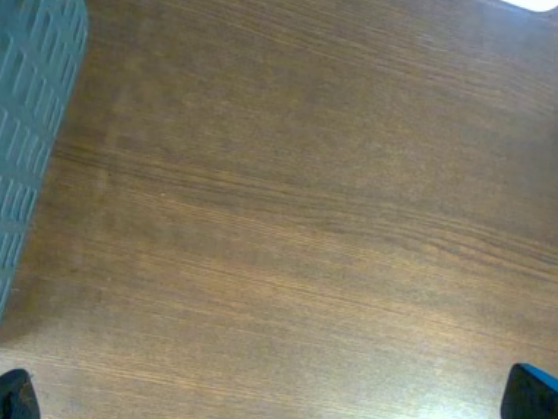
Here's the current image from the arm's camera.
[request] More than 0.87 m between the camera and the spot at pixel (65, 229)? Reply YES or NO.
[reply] NO
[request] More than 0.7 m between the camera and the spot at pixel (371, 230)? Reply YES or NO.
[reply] NO
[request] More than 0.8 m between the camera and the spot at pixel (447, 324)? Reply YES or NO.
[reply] NO
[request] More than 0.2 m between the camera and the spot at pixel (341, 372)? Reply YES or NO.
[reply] YES
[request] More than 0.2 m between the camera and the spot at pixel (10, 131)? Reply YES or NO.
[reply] YES
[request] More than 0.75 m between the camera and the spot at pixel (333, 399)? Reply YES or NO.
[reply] NO
